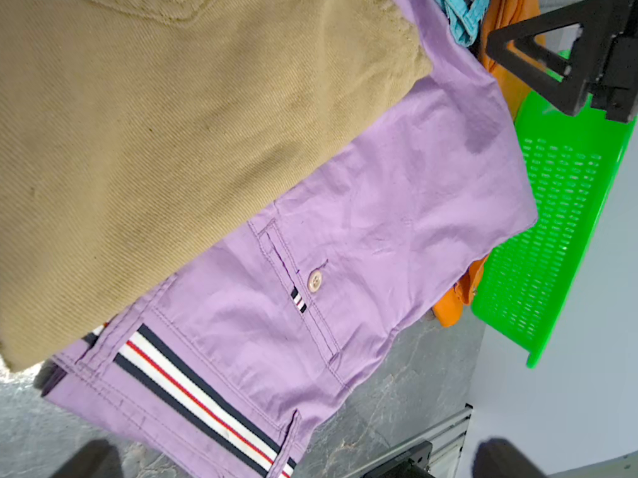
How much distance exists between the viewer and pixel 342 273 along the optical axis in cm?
30.8

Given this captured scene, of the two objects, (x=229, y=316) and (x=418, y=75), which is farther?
(x=418, y=75)

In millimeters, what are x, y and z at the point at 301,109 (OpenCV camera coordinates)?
(-10, -62, 215)

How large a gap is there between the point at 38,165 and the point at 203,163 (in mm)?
70

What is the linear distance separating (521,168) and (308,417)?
0.257 metres

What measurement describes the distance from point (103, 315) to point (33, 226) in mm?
46

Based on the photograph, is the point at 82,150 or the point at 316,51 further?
the point at 316,51

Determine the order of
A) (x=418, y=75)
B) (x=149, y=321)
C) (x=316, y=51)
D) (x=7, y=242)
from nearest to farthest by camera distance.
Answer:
(x=7, y=242)
(x=149, y=321)
(x=316, y=51)
(x=418, y=75)

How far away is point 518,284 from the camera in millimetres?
519

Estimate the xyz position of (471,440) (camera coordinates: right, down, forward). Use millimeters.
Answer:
(280, 352, 834)

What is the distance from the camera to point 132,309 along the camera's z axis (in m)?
0.183

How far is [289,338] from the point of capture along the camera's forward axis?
0.273m

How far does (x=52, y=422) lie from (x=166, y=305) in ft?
0.234

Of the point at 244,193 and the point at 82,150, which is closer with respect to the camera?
the point at 82,150

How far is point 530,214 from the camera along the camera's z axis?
0.390 metres

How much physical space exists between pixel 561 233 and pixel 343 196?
1.008ft

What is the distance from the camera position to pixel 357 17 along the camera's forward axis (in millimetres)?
238

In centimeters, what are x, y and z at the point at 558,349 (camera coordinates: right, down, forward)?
(40.2, 17.4, 76.3)

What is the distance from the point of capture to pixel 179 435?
0.721ft

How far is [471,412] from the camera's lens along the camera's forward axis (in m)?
0.832

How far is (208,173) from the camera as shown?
185 mm

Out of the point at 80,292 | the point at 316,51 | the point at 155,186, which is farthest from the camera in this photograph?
the point at 316,51

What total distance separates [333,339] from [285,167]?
14.3 cm
